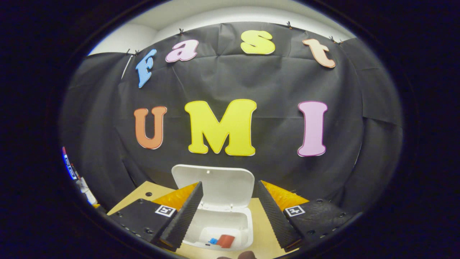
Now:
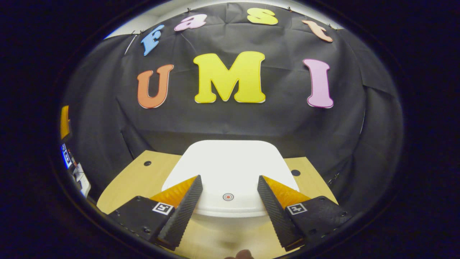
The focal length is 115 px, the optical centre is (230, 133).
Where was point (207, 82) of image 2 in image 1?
[198, 133]
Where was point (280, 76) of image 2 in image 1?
[272, 126]
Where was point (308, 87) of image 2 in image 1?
[300, 137]
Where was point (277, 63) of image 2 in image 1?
[270, 111]
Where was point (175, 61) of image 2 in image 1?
[168, 102]
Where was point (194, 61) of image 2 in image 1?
[185, 108]
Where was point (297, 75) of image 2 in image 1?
[290, 124]
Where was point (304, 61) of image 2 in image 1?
[299, 105]
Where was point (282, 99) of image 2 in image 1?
[271, 151]
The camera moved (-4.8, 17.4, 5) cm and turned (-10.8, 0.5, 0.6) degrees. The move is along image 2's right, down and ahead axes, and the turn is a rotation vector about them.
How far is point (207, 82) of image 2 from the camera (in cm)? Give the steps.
Match in image 1: (198, 133)
Lens distortion: too large to triangulate
Depth by eye ≈ 48.6 cm
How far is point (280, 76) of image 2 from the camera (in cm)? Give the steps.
Match in image 1: (272, 126)
Lens distortion: too large to triangulate
Depth by eye ≈ 42.9 cm
